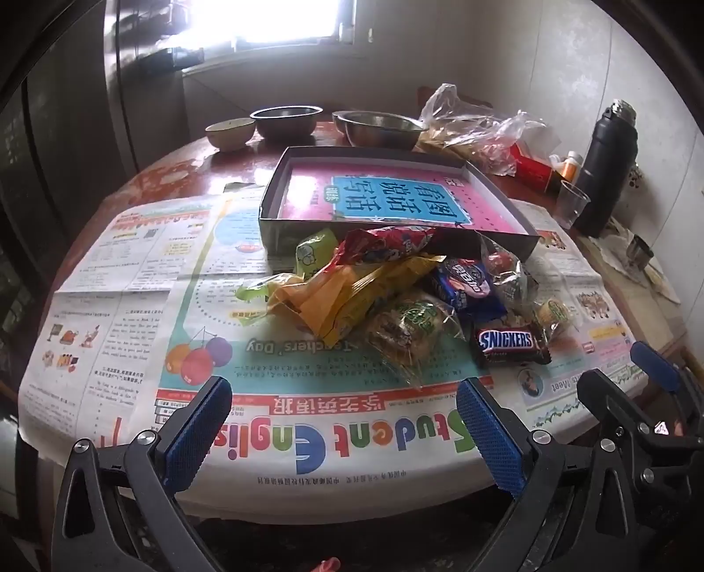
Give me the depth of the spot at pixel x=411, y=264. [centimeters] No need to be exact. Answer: Approximately 20 cm.
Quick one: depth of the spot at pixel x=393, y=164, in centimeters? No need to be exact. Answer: 40 cm, roughly.
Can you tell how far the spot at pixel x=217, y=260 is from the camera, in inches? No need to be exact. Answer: I'd estimate 9 in.
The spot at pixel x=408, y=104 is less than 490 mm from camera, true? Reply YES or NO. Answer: NO
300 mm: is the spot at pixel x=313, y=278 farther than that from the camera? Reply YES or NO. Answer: NO
